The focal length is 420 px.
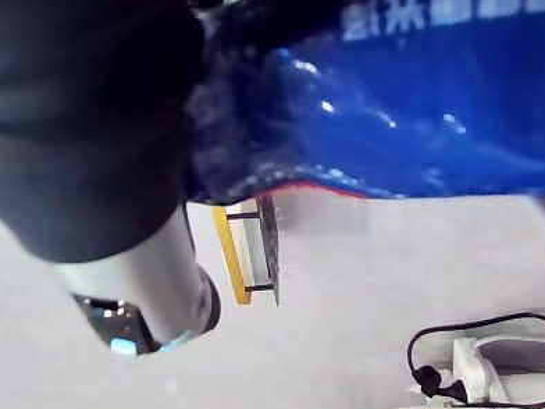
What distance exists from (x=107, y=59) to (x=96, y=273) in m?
0.050

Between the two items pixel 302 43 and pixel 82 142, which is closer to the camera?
pixel 82 142

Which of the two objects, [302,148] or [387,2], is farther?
[302,148]

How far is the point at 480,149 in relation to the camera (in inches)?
3.18

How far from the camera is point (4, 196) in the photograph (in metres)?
0.068

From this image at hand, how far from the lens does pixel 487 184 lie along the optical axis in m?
0.086

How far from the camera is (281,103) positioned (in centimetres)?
9.0

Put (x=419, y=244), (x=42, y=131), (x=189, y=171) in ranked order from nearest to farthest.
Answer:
(x=42, y=131)
(x=189, y=171)
(x=419, y=244)

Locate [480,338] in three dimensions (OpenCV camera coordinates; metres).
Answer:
(0.404, 0.261, 0.877)

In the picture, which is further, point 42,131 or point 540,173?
point 540,173

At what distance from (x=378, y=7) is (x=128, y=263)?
7.0 centimetres

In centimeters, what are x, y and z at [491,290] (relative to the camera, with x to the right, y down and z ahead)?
(40.0, 15.6, 82.2)

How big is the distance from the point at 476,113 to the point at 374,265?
725 mm

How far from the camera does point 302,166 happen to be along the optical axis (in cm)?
9.9

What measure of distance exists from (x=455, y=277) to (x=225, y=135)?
31.37 inches

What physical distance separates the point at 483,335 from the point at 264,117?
0.922 meters

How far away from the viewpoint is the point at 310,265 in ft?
2.514

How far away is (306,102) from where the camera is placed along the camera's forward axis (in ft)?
0.289

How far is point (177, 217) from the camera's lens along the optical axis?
0.289ft

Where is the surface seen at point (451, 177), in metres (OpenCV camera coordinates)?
(0.035, -0.005, 0.086)

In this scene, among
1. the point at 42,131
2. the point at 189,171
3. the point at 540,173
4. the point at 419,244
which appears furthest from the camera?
the point at 419,244

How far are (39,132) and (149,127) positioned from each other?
16mm

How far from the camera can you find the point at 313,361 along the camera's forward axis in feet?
2.851
